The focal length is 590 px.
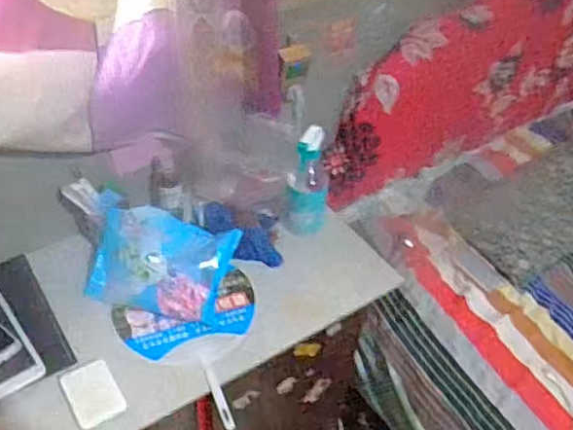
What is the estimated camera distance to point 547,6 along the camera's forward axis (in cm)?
143.5

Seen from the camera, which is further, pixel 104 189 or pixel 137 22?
pixel 104 189

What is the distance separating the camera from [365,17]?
3.888 feet

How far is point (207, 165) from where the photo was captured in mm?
1042

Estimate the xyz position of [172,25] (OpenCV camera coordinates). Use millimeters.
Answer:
(-176, -293, 923)

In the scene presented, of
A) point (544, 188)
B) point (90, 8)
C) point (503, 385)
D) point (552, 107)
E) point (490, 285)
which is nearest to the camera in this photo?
point (90, 8)

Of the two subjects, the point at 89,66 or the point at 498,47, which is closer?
the point at 89,66

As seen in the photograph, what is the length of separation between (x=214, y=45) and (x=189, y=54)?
0.04 meters

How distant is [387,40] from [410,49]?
5.2 centimetres

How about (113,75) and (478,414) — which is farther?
(478,414)

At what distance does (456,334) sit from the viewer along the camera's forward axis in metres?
1.17

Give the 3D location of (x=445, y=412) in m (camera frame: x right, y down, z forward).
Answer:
(0.302, 0.376, 1.122)

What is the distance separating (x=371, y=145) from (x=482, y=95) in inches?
13.79

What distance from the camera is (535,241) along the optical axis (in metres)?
1.36

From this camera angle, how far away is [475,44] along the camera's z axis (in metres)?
1.34

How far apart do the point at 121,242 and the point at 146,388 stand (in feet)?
0.76

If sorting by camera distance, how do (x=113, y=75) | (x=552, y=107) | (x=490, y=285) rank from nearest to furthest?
(x=113, y=75)
(x=490, y=285)
(x=552, y=107)

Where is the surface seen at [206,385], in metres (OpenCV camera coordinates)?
(-0.117, 0.250, 0.860)

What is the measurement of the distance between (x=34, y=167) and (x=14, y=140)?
0.598ft

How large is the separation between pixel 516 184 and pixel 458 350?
507 mm

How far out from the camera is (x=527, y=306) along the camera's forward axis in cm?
127.0

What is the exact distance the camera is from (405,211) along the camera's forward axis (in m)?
1.42

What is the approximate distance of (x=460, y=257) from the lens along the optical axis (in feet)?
4.30
